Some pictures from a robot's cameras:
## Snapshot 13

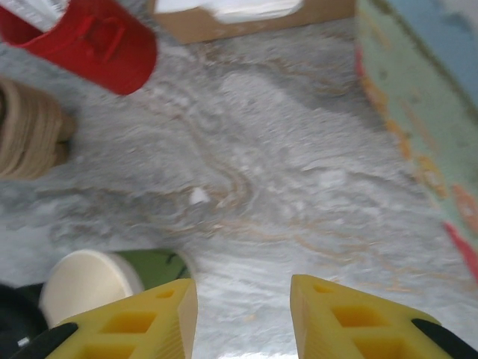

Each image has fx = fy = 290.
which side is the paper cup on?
Left
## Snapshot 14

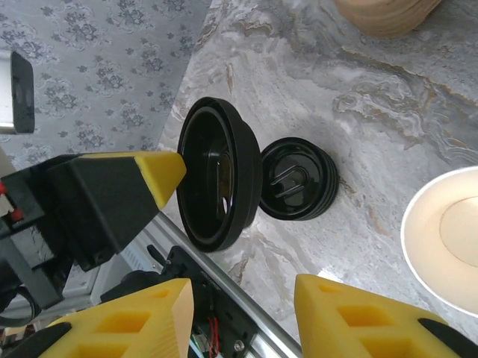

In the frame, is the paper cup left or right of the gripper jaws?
Right
